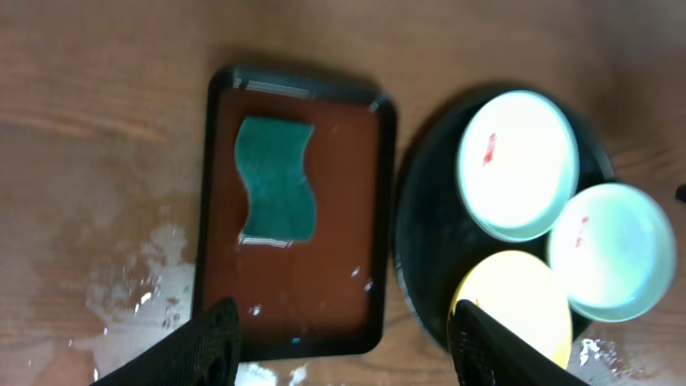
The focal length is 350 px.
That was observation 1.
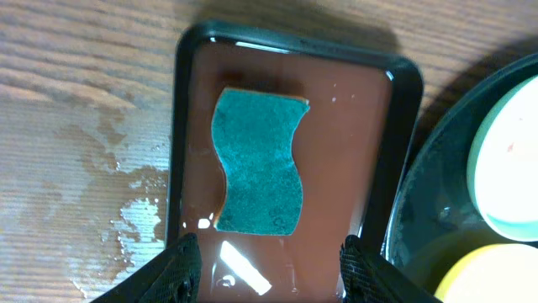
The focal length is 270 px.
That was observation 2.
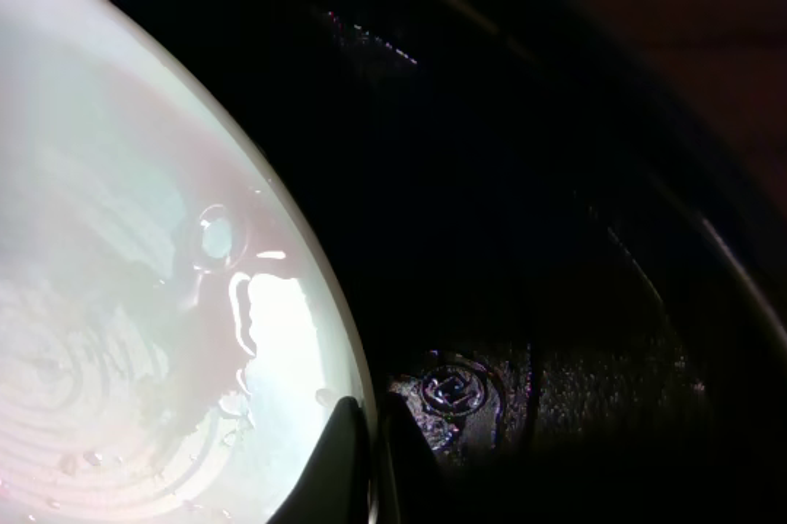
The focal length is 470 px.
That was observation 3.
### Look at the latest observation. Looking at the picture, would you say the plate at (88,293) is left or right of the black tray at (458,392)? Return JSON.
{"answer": "left"}

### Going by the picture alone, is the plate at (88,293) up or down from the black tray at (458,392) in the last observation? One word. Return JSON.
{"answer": "up"}

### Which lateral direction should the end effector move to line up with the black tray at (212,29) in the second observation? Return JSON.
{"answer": "left"}

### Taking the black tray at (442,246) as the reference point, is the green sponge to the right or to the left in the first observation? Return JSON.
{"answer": "left"}

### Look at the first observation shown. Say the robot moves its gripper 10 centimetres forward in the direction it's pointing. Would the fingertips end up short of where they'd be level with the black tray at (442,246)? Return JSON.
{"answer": true}

